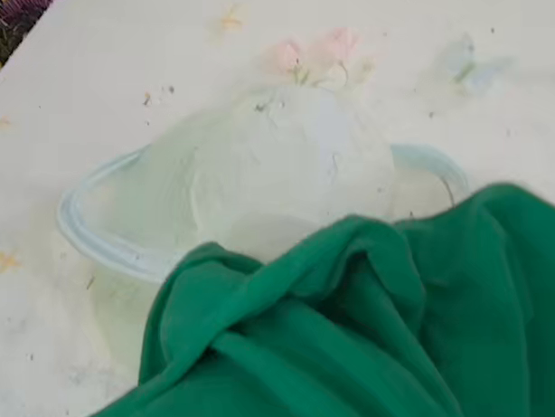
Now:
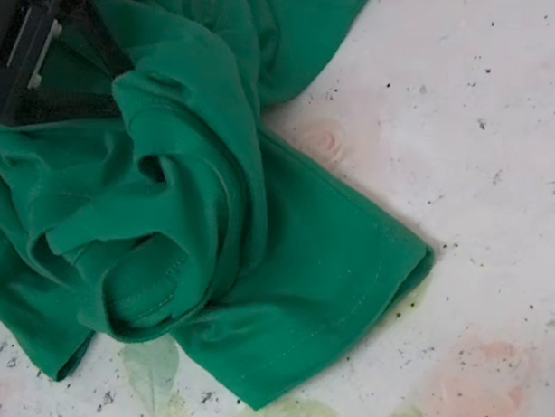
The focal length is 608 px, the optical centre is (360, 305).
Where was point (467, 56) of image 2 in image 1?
out of view
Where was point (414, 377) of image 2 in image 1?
out of view
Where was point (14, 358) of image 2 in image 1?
out of view
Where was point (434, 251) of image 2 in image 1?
out of view
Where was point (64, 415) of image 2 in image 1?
out of view
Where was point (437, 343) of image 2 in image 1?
out of view
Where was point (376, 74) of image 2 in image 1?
out of view
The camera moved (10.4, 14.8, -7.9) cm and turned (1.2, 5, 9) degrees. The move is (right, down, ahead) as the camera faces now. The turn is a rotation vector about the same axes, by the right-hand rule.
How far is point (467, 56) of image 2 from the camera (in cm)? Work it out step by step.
In image 1: out of view, so can't triangulate
Depth by eye ≈ 31.2 cm
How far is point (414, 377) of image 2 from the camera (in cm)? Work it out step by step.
In image 1: out of view, so can't triangulate
Depth by eye ≈ 25.6 cm
